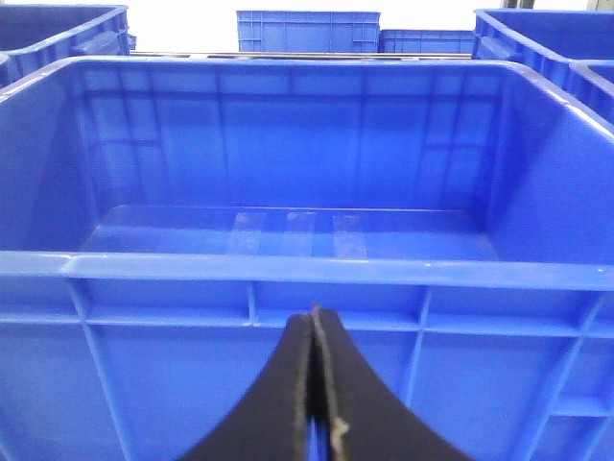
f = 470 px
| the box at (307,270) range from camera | 0.170 meters |
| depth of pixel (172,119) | 0.446 meters |
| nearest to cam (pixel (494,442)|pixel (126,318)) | pixel (126,318) |
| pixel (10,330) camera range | 0.196 meters |
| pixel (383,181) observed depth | 0.472 meters |
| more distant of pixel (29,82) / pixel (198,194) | pixel (198,194) |
